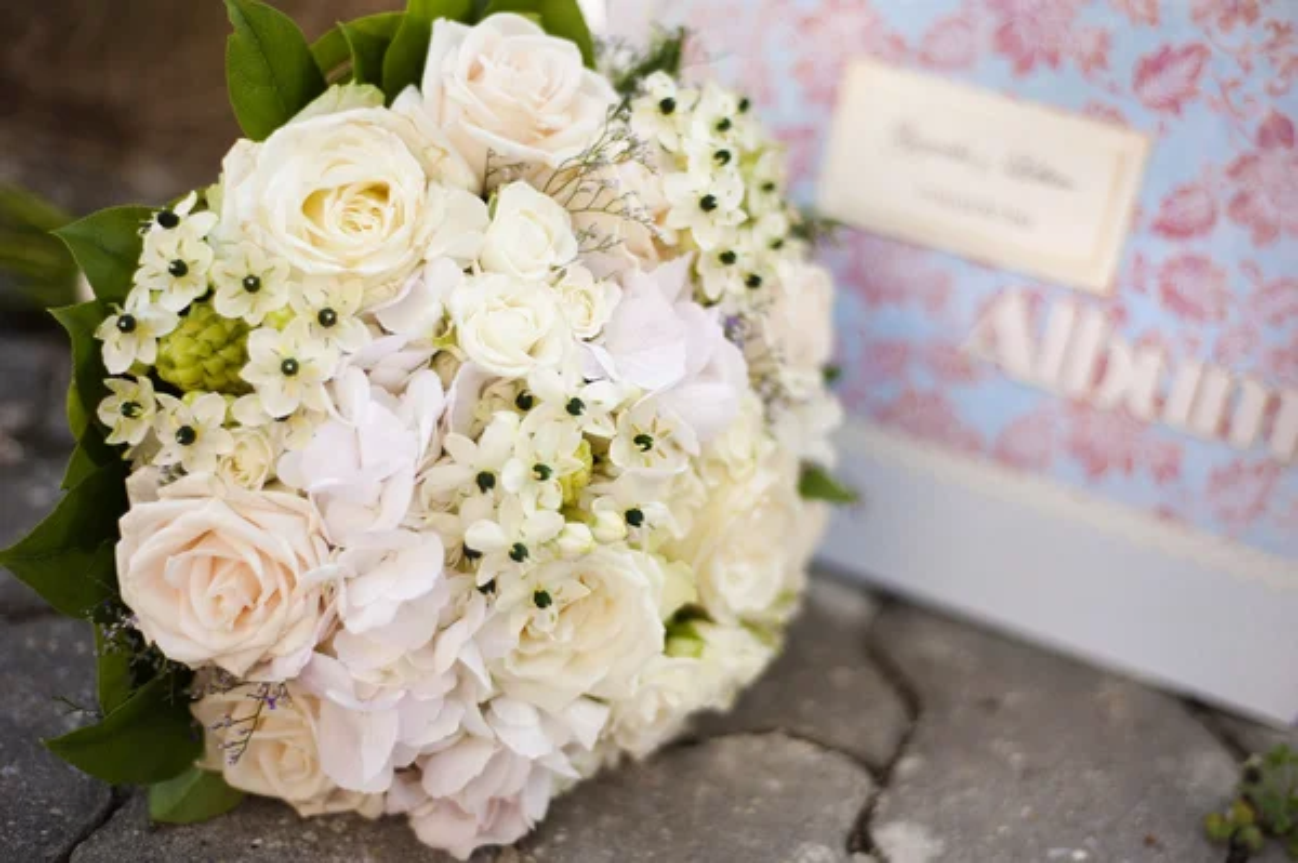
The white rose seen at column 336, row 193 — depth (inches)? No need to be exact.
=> 21
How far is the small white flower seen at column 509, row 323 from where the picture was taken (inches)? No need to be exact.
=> 21
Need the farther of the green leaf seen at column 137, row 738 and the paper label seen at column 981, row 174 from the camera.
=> paper label
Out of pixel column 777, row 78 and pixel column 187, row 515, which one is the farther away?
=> pixel column 777, row 78
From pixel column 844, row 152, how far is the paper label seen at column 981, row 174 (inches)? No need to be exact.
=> 2
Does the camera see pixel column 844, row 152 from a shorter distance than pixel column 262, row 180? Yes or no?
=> No.
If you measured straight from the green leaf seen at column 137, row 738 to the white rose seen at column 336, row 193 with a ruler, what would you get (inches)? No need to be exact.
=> 7
